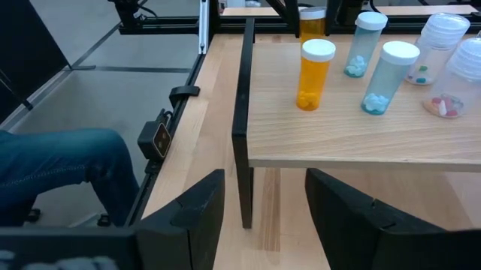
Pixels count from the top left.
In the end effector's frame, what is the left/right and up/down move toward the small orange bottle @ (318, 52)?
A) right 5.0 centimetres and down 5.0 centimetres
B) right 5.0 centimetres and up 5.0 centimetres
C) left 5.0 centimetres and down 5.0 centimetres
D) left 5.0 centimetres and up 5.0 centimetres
B)
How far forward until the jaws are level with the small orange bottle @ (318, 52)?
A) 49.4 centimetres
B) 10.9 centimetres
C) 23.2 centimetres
B)
